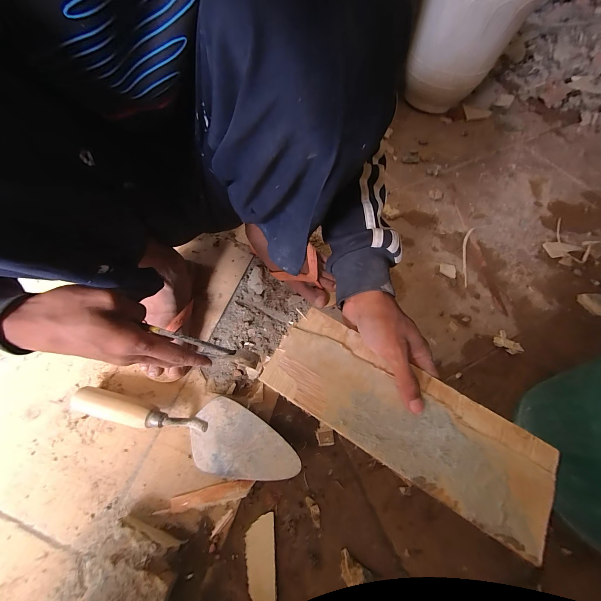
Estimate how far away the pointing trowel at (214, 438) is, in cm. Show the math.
Endpoints: (88, 386), (287, 479)
True size ≈ 29.8 cm
Size in the image = sqrt((287 - 88)^2 + (479 - 386)^2) = 220 px
Focal length ≈ 250 px
Depth = focal length * true size / size in the image = 250 * 29.8 / 220 = 33.9 cm
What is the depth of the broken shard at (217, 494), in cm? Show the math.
Endpoints: (170, 506), (252, 485)
True size ≈ 11.1 cm
Size in the image = sqrt((252 - 170)^2 + (506 - 485)^2) = 85 px
Depth = focal length * true size / size in the image = 250 * 11.1 / 85 = 32.6 cm
